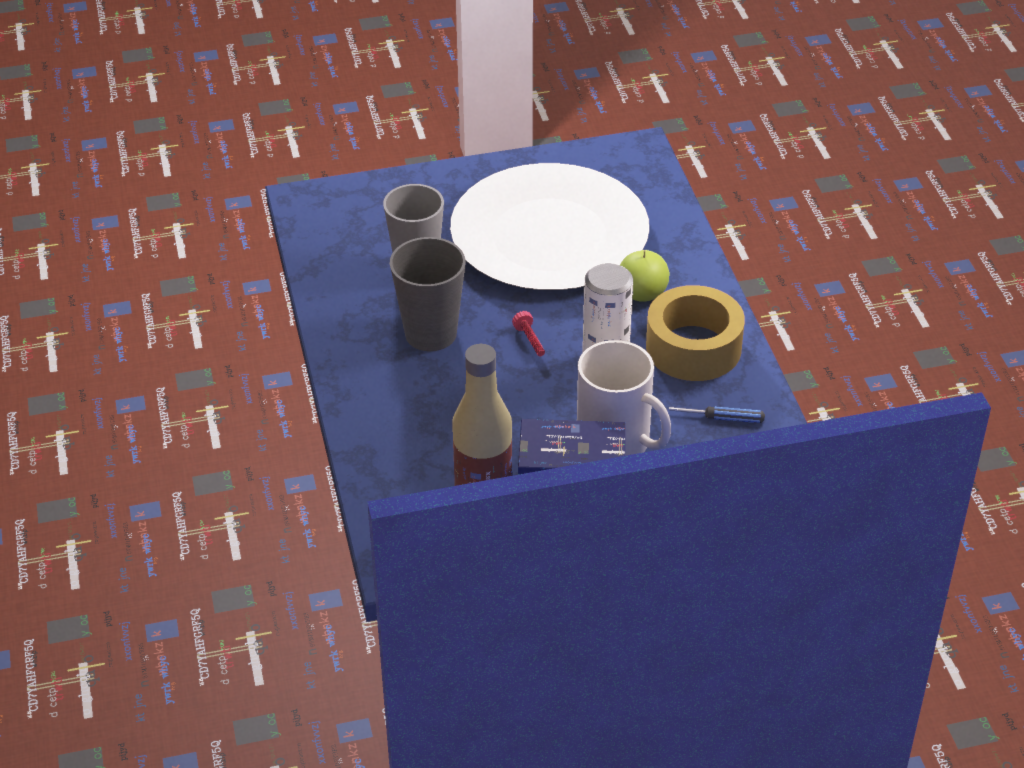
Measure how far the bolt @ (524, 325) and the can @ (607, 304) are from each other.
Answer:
around 0.16 m
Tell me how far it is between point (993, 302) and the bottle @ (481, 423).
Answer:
around 1.72 m
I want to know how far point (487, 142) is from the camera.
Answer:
around 3.68 m
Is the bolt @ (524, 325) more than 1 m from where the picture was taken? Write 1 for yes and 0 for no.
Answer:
1
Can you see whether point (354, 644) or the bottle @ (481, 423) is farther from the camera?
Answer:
point (354, 644)
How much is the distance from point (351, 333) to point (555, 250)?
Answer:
around 0.28 m
